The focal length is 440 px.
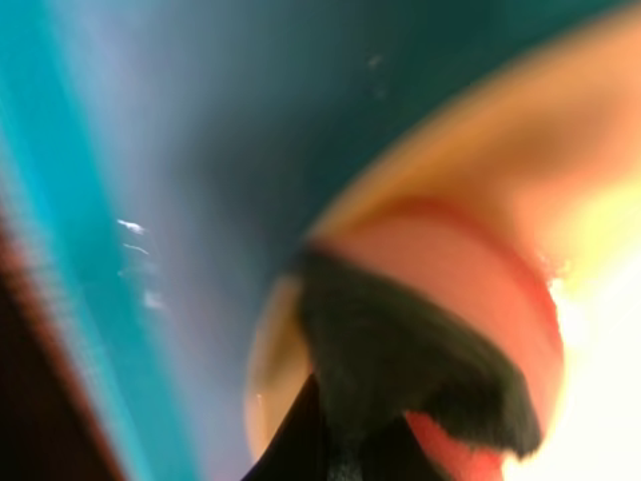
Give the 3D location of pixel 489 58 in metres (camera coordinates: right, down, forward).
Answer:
(0.027, -0.029, 0.068)

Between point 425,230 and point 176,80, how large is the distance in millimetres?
54

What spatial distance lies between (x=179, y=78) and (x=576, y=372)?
0.100 metres

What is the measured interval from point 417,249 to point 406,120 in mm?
24

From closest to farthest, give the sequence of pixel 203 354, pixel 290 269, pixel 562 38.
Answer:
pixel 562 38, pixel 290 269, pixel 203 354

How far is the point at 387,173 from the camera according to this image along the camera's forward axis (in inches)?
3.19

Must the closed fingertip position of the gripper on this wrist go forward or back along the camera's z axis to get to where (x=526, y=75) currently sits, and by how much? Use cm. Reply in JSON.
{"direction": "back", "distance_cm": 2.7}

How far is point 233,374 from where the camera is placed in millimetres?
121

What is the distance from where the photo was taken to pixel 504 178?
77 millimetres

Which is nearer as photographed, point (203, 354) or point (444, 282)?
point (444, 282)

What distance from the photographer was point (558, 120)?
0.228 feet

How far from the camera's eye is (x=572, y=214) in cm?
7.5

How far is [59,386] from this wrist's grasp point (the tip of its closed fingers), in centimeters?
10.9

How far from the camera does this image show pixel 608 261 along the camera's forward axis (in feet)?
0.251

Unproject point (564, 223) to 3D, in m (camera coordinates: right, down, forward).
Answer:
(0.045, -0.003, 0.077)

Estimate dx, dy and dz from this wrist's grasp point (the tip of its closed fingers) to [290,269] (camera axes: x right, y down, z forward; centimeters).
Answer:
(-1.1, -2.8, 0.1)

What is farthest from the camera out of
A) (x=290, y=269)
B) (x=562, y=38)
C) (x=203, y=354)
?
(x=203, y=354)

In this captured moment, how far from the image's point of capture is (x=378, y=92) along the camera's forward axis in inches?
2.92

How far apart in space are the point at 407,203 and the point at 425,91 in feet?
0.070

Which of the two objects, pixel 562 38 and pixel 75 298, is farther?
pixel 75 298

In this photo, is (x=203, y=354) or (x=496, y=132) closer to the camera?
(x=496, y=132)

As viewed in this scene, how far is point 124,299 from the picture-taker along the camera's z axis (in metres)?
0.118

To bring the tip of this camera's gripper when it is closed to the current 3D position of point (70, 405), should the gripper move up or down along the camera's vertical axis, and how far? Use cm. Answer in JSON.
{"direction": "down", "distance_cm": 2.4}

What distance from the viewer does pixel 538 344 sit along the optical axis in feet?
0.279

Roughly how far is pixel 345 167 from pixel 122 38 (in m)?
0.046

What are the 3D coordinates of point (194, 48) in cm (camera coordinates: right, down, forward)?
(-2.2, -3.4, 7.8)
